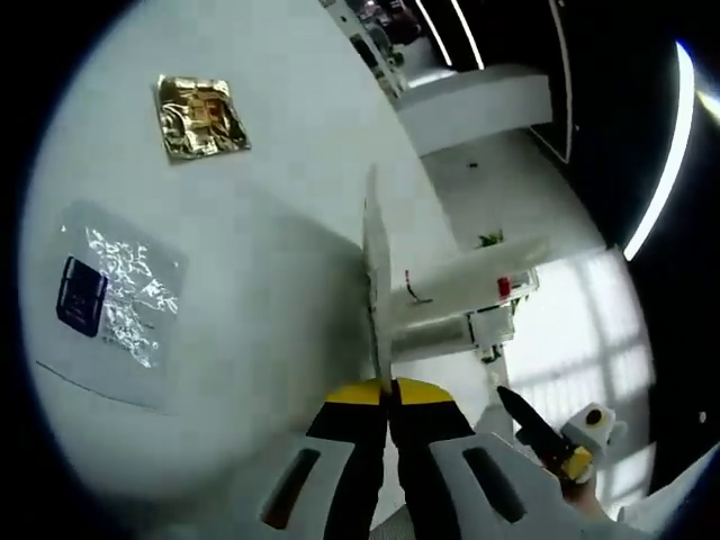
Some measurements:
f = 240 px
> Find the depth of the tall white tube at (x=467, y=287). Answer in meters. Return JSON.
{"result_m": 0.234}
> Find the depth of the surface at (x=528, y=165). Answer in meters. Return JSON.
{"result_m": 2.511}
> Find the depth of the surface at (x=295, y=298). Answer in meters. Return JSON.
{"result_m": 0.135}
